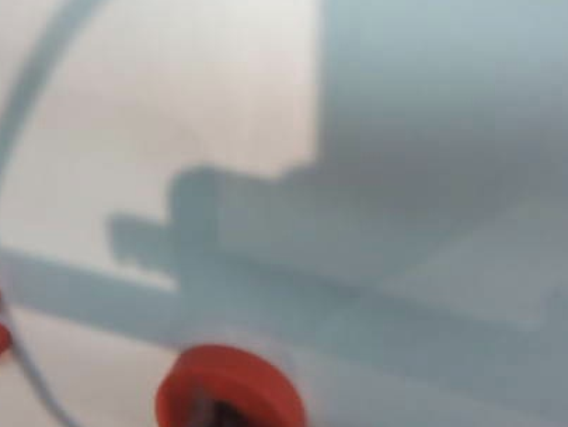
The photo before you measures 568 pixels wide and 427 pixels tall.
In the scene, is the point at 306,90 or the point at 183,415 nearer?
the point at 306,90

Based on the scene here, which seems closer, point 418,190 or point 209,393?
point 418,190

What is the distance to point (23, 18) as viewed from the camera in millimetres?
79

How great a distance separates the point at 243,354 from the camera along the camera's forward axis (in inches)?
3.69

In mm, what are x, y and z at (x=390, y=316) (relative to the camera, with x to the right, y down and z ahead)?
(14, 13, 84)

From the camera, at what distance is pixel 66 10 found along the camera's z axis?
0.251ft

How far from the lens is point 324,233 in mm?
81

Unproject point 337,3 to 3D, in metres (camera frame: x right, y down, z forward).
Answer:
(0.006, -0.022, 0.066)

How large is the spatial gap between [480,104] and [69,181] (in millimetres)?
56

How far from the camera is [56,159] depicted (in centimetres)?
8.9

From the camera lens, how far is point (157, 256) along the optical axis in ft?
0.300

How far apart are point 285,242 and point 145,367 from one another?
3.6 centimetres

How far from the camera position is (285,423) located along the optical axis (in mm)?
93

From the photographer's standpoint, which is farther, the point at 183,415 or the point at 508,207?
the point at 183,415

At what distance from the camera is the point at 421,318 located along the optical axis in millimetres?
83

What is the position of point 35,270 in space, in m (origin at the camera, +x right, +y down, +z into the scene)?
(-0.039, 0.009, 0.101)

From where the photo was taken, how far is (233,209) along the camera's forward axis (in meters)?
0.084

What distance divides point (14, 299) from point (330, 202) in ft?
0.194

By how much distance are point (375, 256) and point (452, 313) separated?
12 millimetres

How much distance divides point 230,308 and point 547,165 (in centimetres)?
4.7

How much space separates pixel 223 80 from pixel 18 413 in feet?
0.269
